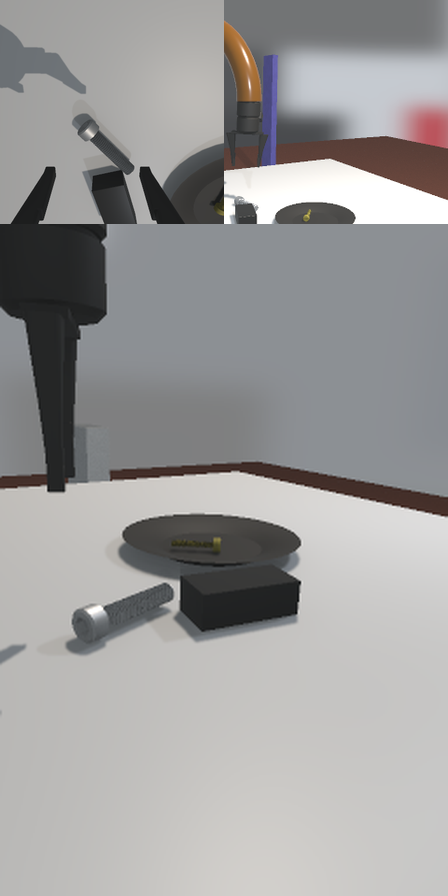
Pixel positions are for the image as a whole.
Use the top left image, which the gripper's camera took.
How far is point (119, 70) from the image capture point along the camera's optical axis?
0.223 m

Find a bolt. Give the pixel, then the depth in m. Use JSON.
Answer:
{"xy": [104, 146], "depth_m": 0.238}

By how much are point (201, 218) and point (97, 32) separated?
0.304 meters

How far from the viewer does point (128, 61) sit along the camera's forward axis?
0.721 feet

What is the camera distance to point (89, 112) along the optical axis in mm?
241

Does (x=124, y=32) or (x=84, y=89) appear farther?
(x=84, y=89)

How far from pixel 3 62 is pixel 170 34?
0.606ft

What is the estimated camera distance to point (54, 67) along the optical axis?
8.62 inches

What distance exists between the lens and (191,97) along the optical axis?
0.782 ft

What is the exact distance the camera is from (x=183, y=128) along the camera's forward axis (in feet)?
0.832

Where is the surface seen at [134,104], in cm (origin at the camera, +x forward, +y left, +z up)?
(23.9, -2.7, 0.9)

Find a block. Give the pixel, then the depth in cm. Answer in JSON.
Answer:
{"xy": [113, 198], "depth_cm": 25.6}

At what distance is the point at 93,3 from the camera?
0.645 feet

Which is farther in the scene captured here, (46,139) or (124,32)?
(46,139)

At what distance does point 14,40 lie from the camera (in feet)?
0.677

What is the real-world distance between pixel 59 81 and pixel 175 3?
5.67 inches

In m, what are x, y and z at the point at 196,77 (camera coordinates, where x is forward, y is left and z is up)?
(0.230, -0.094, 0.039)

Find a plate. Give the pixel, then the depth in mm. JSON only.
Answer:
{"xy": [212, 191], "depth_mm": 289}

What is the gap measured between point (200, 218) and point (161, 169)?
0.109 metres
